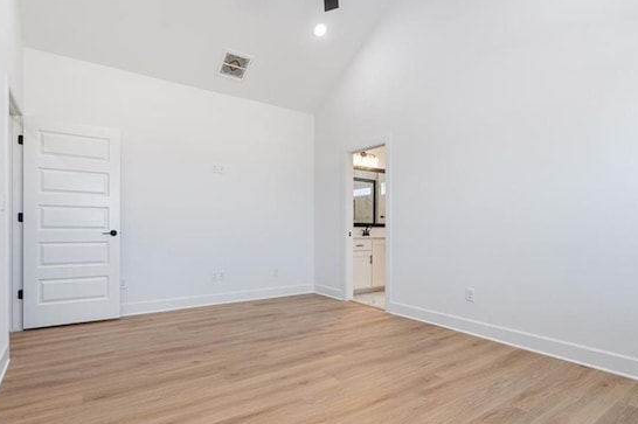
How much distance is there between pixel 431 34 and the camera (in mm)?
3882

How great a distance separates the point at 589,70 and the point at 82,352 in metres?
4.45

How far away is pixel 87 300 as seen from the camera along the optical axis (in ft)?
11.9

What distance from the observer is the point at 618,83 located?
2595 millimetres

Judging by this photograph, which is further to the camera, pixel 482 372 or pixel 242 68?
pixel 242 68

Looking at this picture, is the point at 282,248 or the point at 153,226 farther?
the point at 282,248

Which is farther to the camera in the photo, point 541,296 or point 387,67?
point 387,67

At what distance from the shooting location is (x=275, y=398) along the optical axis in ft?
6.81

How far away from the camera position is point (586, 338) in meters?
2.69

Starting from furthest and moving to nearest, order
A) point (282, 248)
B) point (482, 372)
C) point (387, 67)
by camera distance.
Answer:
point (282, 248)
point (387, 67)
point (482, 372)

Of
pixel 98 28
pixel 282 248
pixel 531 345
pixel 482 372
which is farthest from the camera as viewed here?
pixel 282 248

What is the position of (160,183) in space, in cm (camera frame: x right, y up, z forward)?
(-187, 33, 419)

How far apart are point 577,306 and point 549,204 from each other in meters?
0.79

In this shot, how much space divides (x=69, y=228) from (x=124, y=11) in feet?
7.29

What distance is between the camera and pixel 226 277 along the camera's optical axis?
464cm

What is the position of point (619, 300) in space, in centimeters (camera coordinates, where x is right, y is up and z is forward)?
(208, -62, 254)

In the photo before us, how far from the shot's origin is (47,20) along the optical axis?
3.33 metres

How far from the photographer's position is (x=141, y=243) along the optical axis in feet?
13.3

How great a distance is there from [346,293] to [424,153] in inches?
83.5

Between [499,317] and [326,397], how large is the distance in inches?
75.3

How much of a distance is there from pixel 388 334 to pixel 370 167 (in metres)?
3.58

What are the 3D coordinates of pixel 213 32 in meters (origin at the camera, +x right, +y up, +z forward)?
(-1.17, 1.97, 3.99)

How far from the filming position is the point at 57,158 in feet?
11.7
